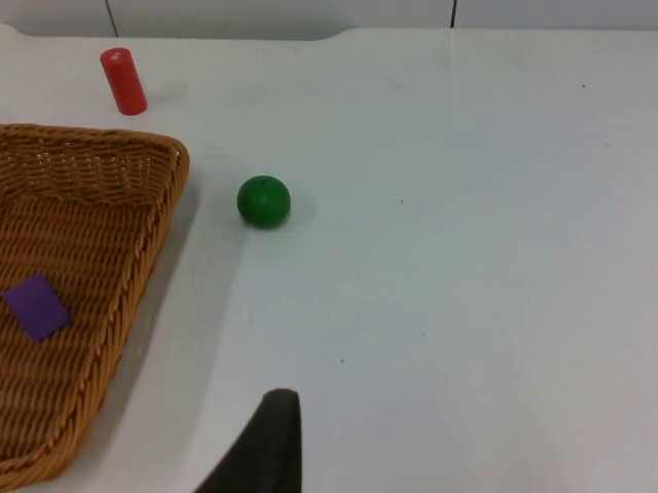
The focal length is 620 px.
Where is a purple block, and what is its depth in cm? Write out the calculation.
Pixel: (33, 302)
Opposite edges: (21, 283), (51, 331)
Size in the image = √((51 − 21)² + (331 − 283)²) = 57 px
Actual size ≈ 3.9 cm
Distance from the camera = focal length × actual size ÷ size in the image = 620 × 3.9 ÷ 57 = 42.4 cm
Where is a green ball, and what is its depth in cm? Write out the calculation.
Pixel: (263, 197)
Opposite edges: (236, 202), (290, 202)
Size in the image = 290 − 236 = 54 px
Actual size ≈ 4.3 cm
Distance from the camera = focal length × actual size ÷ size in the image = 620 × 4.3 ÷ 54 = 49.4 cm
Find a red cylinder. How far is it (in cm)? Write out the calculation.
Pixel: (117, 62)
Opposite edges: (112, 48), (134, 114)
Size in the image = √((134 − 112)² + (114 − 48)²) = 70 px
Actual size ≈ 6.4 cm
Distance from the camera = focal length × actual size ÷ size in the image = 620 × 6.4 ÷ 70 = 56.7 cm
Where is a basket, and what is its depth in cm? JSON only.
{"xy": [89, 195], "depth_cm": 53.7}
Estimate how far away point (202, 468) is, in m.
0.38
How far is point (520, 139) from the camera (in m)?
0.58
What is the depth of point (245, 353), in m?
0.43
